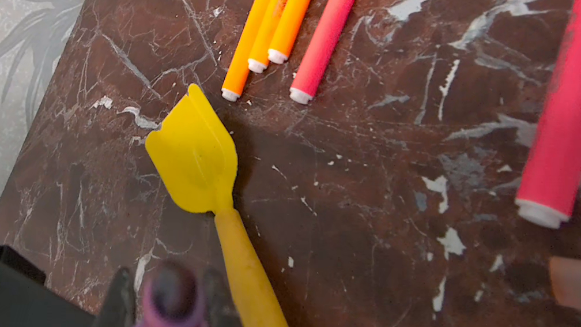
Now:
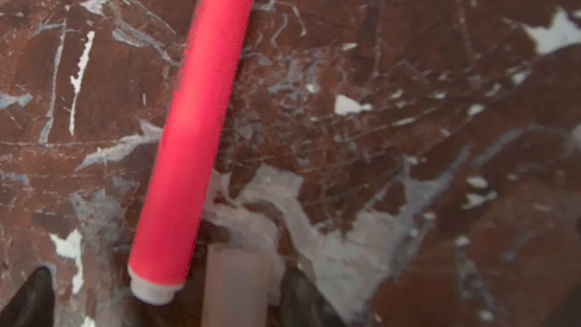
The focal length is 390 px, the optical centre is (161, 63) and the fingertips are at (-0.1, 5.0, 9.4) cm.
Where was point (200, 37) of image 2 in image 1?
[573, 57]
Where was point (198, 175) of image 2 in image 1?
[579, 142]
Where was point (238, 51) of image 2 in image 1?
out of view
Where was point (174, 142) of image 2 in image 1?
[556, 119]
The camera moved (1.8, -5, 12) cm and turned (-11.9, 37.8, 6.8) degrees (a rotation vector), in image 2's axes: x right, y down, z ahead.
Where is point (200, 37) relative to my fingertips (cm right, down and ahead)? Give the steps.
Match in image 1: (573, 57)
Lens distortion: small
Without the rotation = (573, 57) rotated by (11.9, -37.8, -6.8) degrees = (219, -36)
Disparity in y = -36 - 37 = -73 px
Pixels from centre = -36 - 63 = -99 px
Depth = (focal length × move down - pixels from centre × move ahead) / disparity = (390 × (-5) - (-99) × 12) / (-73) = (-1950 - (-1188)) / (-73) = -762 / (-73) = 10.4 cm
Right of the camera = (x - centre x) × depth / focal length = (200 - 161) × 10.4 / 390 = 1.0 cm
Down from the camera = (y - centre y) × depth / focal length = (37 - 63) × 10.4 / 390 = -0.7 cm
Offset = (right, down, depth) - fingertips = (1.0, -0.7, 10.4) - (-0.1, 5.0, 9.4) = (1.1, -5.7, 1.0) cm
Would the fingertips close on that exact spot? no
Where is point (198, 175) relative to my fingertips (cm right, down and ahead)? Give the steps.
Match in image 1: (579, 142)
Lens distortion: small
Without the rotation = (579, 142) rotated by (11.9, -37.8, -6.8) degrees = (223, 24)
Disparity in y = 24 - 175 = -151 px
Pixels from centre = 24 - 63 = -39 px
Depth = (focal length × move down - pixels from centre × move ahead) / disparity = (390 × (-5) - (-39) × 12) / (-151) = (-1950 - (-468)) / (-151) = -1482 / (-151) = 9.8 cm
Right of the camera ≈ 0.9 cm
Down from the camera ≈ 2.6 cm
Offset = (right, down, depth) - fingertips = (0.9, 2.6, 9.8) - (-0.1, 5.0, 9.4) = (1.0, -2.4, 0.4) cm
Would the fingertips close on that exact spot? no
